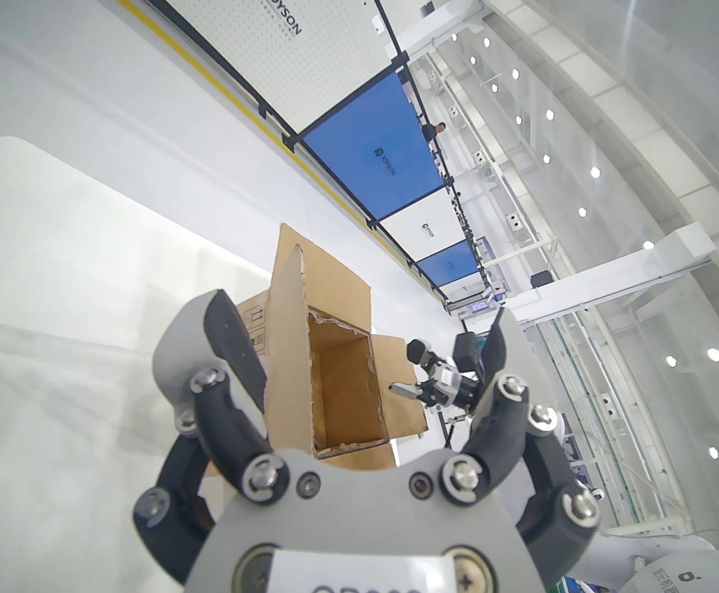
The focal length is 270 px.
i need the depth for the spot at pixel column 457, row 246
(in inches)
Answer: 168.7 inches
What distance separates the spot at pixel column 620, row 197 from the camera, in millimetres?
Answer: 4954 millimetres
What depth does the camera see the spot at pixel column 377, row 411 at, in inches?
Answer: 22.0 inches
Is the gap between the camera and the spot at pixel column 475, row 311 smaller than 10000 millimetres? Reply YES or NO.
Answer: YES
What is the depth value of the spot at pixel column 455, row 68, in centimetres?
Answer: 673.9 centimetres
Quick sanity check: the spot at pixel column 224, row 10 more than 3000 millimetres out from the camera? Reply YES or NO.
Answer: NO
